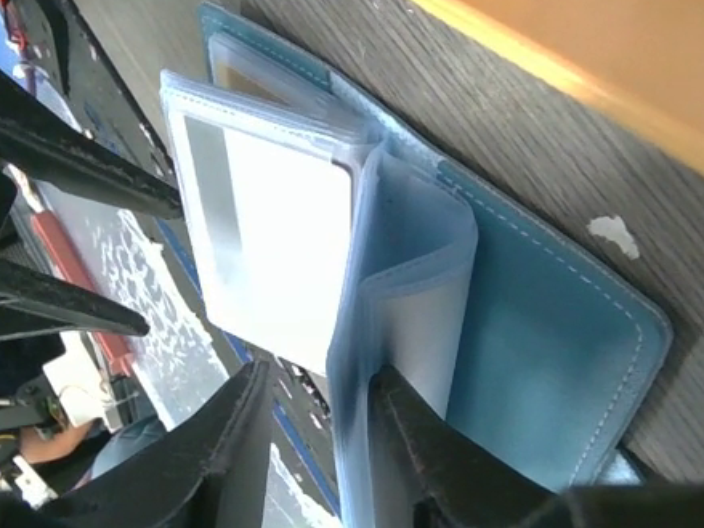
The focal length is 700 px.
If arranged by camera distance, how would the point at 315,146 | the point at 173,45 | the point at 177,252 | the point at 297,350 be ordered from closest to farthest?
1. the point at 315,146
2. the point at 297,350
3. the point at 173,45
4. the point at 177,252

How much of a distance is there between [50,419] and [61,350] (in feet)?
0.348

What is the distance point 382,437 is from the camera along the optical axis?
0.348 ft

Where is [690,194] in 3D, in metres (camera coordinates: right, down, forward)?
(0.051, -0.010, 0.106)

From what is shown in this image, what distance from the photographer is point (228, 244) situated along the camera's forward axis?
20.4 cm

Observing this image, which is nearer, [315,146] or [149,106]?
[315,146]

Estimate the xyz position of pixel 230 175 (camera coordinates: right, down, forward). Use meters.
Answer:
(-0.032, -0.023, 0.184)

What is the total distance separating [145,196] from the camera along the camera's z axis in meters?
0.212

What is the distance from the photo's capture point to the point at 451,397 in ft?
0.584

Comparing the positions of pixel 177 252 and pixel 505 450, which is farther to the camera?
pixel 177 252

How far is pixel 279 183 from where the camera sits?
0.176 m

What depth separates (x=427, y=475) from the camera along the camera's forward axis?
83mm

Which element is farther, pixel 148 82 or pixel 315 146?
pixel 148 82

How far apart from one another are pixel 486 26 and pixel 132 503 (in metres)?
0.060

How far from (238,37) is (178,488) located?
0.489ft

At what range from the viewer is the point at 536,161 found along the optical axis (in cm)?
13.0

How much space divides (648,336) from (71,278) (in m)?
0.744

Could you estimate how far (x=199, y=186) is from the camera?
194 millimetres

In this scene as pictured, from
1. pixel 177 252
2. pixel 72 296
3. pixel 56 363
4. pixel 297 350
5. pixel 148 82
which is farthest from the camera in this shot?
pixel 56 363

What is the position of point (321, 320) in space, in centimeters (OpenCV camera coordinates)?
(-0.9, 1.6, 20.1)

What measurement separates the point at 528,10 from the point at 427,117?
0.283ft

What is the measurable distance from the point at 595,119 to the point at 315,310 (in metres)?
0.106

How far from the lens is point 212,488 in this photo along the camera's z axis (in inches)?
3.13
